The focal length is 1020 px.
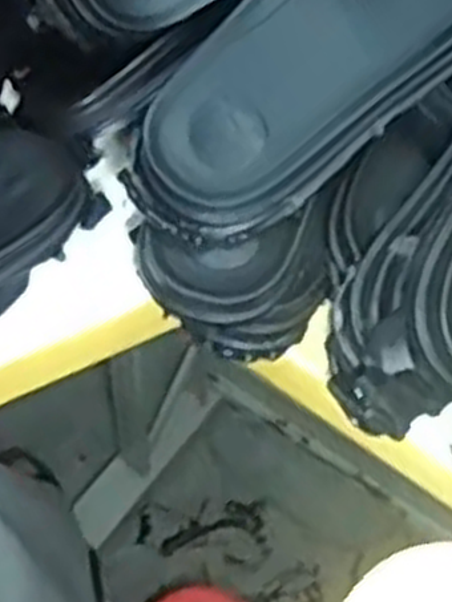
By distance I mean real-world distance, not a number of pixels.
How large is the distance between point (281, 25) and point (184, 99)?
0.055m

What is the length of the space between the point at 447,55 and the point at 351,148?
0.206 feet

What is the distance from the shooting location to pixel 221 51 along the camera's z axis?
448mm

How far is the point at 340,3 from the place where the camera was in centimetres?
45.0

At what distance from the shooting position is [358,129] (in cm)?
44.7

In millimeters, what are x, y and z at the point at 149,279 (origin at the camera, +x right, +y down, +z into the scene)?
(-33, -10, 454)

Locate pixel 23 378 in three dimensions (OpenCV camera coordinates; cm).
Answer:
(-9.2, 3.4, 47.8)

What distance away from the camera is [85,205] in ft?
1.560

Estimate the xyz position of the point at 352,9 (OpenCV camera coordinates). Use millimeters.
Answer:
(57, -132, 449)

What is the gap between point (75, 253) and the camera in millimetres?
479

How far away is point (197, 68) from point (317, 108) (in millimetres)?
57

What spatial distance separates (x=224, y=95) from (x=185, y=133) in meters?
0.025

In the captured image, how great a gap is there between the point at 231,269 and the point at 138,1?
5.33 inches

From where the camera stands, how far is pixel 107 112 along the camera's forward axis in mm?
480

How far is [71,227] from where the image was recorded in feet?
1.539

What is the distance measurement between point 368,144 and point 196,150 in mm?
79

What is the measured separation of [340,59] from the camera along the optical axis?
1.453ft

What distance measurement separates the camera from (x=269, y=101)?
44.5 centimetres
